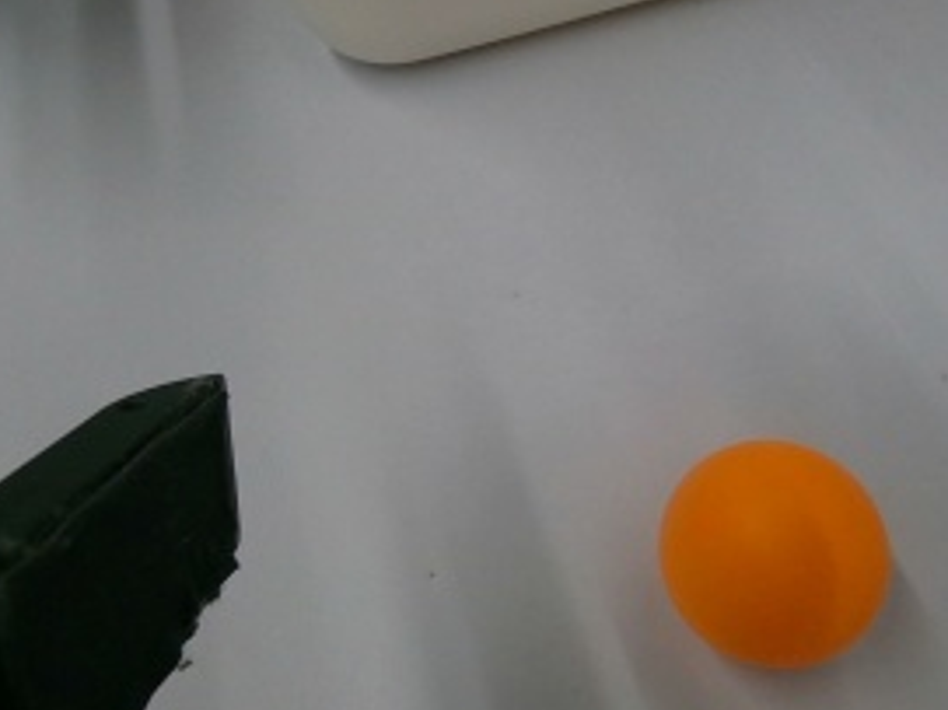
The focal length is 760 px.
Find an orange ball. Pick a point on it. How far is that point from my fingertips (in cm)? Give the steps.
Where the fingertips would meet: pixel (586, 390), depth: about 11.2 cm
Orange ball: pixel (778, 564), depth: about 12.4 cm
Forward = object depth - fingertip depth = 12.4 - 11.2 = 1.2 cm
Right of the fingertips: about 3.2 cm
Down from the fingertips: about 2.9 cm
Total distance = sqrt(forward^2 + right^2 + down^2) = sqrt(1.2^2 + 3.2^2 + 2.9^2) = 4.5 cm
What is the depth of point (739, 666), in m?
0.149
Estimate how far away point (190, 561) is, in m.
0.071
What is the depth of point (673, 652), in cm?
15.1
